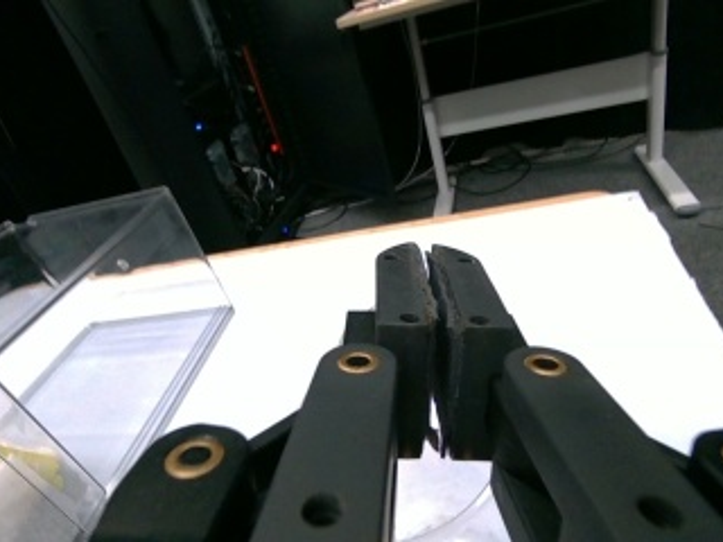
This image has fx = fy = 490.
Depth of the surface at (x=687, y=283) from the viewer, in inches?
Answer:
11.2 in
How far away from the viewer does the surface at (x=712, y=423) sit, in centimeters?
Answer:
21.2 cm
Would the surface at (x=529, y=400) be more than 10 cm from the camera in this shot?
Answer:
Nope
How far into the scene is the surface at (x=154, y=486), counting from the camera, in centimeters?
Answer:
5.3 cm
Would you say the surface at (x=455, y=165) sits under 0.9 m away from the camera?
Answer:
Nope
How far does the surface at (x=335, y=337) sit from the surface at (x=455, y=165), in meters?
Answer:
1.881 m
